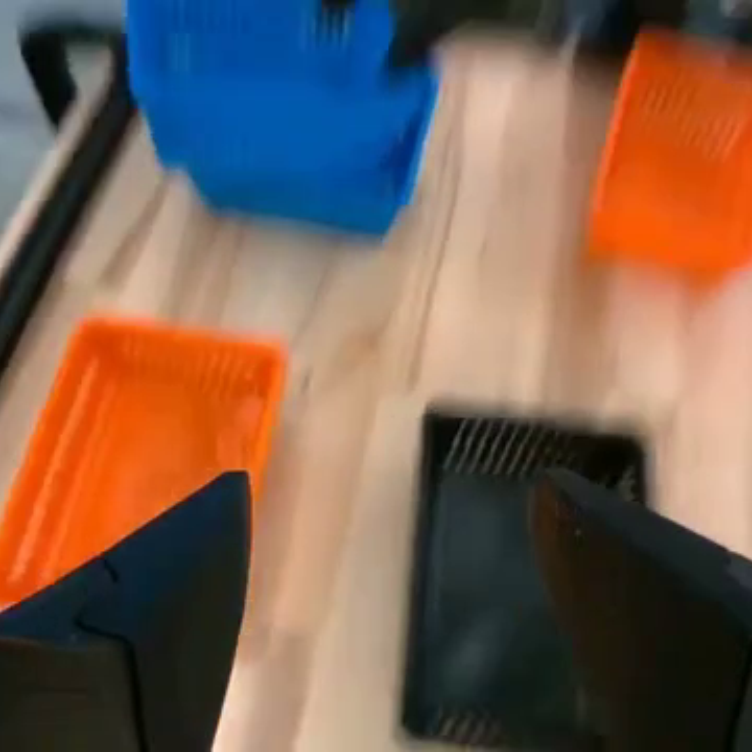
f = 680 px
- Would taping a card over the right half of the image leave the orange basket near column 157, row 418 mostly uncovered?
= yes
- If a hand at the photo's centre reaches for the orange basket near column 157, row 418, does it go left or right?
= left
